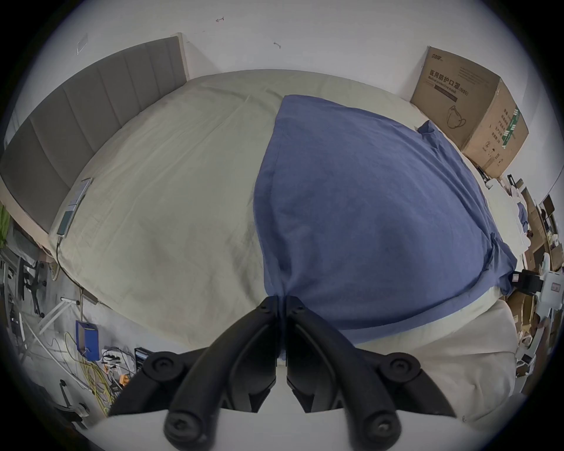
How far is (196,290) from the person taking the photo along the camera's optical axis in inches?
5.53

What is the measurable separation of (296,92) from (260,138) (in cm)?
32.0

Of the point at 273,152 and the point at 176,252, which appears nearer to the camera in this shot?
the point at 176,252

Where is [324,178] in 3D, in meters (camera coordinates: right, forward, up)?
(0.055, 0.208, 0.062)

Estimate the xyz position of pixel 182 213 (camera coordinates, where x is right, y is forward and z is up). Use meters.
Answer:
(-0.121, 0.180, 0.016)

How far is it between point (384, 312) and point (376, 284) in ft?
0.10

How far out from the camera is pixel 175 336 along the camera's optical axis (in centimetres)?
11.6

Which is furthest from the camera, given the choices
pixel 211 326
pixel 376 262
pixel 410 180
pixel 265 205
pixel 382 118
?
pixel 382 118

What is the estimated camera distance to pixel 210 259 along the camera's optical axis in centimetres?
15.6

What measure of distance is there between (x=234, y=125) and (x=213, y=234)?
0.24 metres

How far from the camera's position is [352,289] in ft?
0.45

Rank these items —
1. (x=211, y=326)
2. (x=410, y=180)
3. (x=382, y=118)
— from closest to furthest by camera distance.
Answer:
(x=211, y=326) → (x=410, y=180) → (x=382, y=118)

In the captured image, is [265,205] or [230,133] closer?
[265,205]

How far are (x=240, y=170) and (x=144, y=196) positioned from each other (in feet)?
0.51

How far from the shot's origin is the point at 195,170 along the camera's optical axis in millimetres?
217

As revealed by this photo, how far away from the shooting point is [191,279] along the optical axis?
145mm

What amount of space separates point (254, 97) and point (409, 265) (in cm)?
50.7

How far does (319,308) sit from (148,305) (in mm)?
173

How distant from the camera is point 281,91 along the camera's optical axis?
41.1 centimetres

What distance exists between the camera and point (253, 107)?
332mm

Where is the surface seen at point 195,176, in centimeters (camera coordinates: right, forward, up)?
(-12.3, 21.1, 7.1)

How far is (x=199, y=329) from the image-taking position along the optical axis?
0.12 meters

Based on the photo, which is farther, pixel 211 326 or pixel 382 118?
pixel 382 118
